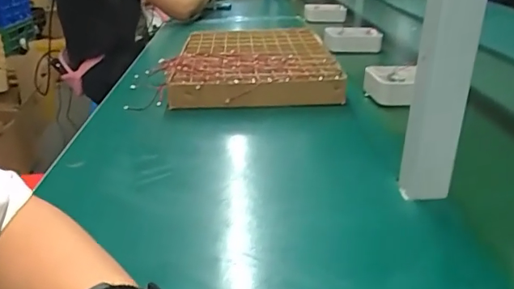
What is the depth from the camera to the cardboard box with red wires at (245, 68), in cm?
92.1
